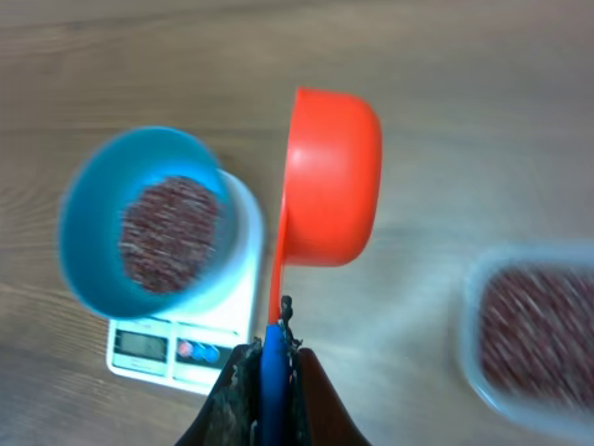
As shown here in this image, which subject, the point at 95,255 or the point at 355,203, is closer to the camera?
the point at 355,203

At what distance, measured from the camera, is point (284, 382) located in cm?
7.8

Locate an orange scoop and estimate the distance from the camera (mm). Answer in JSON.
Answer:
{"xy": [329, 174], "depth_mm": 114}

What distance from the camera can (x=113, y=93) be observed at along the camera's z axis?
0.52 meters

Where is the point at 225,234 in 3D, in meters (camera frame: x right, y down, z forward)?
(-0.058, 0.009, 0.325)

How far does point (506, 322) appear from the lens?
29.4cm

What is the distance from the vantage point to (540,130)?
361mm

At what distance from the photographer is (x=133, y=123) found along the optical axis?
495 millimetres

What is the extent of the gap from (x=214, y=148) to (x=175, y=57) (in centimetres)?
14.7

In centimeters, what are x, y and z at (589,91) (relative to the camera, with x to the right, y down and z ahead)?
(25.8, -11.6, 35.8)

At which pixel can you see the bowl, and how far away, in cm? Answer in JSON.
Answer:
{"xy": [147, 236], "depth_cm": 38.6}

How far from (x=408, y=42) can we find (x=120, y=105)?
35.7cm

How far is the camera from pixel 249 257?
0.39 meters

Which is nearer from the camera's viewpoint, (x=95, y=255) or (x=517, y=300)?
(x=517, y=300)

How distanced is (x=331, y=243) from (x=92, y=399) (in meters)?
0.42

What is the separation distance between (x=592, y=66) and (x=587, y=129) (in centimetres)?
6.1

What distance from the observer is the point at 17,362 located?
460 mm

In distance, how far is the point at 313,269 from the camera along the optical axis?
0.39m
